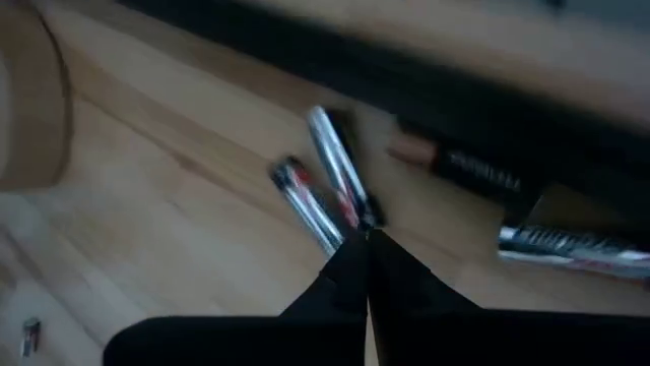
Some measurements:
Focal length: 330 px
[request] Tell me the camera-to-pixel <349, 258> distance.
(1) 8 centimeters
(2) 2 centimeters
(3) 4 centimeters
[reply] (1) 8 centimeters
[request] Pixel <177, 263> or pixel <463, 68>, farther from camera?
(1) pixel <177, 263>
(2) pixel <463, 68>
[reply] (1) pixel <177, 263>
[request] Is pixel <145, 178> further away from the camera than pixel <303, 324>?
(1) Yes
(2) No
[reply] (1) Yes
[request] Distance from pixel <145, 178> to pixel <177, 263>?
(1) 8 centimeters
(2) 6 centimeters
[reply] (2) 6 centimeters
